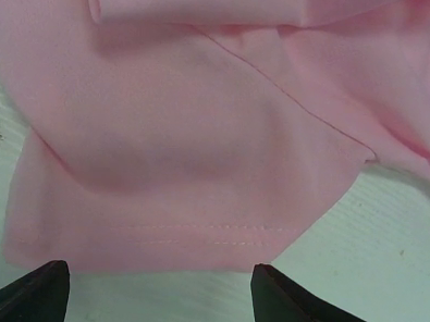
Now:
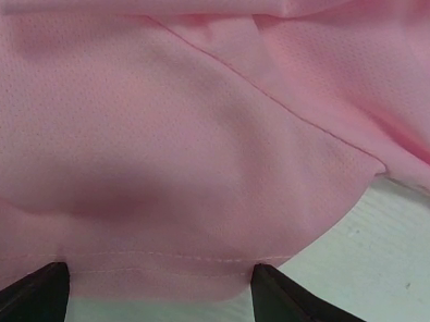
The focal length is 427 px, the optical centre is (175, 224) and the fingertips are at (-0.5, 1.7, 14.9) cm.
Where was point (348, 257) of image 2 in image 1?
[352, 227]
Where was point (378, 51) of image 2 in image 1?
[377, 56]
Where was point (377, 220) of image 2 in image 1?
[375, 195]
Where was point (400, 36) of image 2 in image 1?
[395, 43]
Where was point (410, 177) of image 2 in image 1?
[396, 163]
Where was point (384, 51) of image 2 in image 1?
[382, 56]
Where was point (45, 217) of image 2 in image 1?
[104, 187]
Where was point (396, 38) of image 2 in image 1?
[392, 45]
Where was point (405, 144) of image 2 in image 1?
[398, 132]
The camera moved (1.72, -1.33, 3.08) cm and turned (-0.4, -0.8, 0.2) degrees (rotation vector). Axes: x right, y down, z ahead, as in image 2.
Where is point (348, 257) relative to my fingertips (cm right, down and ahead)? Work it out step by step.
Same point in image 1: (352, 227)
Lens distortion: small
Corrected for the turn = (352, 227) rotated by (0.4, 0.8, -0.2) degrees = (359, 223)
Parallax in y = 223 - 257 = -34 px
Pixels from centre = 223 - 224 = -1 px
Depth = (focal length * move down - pixels from centre * move ahead) / parallax = (427 * (-1.33) - (-1) * 3.08) / (-34) = (-567.91 - (-3.08)) / (-34) = -564.83 / (-34) = 16.6 cm
Right of the camera = (x - centre x) * depth / focal length = (348 - 175) * 16.6 / 427 = 6.7 cm
Down from the camera = (y - centre y) * depth / focal length = (257 - 224) * 16.6 / 427 = 1.3 cm
Offset = (right, down, depth) - fingertips = (6.7, 1.3, 16.6) - (-0.5, 1.7, 14.9) = (7.2, -0.4, 1.7) cm
Would closing now pinch that exact spot? no
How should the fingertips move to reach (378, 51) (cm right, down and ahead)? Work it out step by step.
Same point in image 1: (377, 56)
Lens distortion: small
Corrected for the turn = (377, 56) rotated by (0.4, 0.8, -0.2) degrees = (384, 51)
Parallax in x = 384 - 378 = 6 px, too small to triangulate
Depth by eye ≈ 13.2 cm
Right of the camera = (x - centre x) * depth / focal length = (378 - 175) * 13.2 / 427 = 6.3 cm
Down from the camera = (y - centre y) * depth / focal length = (51 - 224) * 13.2 / 427 = -5.3 cm
Offset = (right, down, depth) - fingertips = (6.3, -5.3, 13.2) - (-0.5, 1.7, 14.9) = (6.8, -7.0, -1.7) cm
Would closing now pinch that exact spot? no
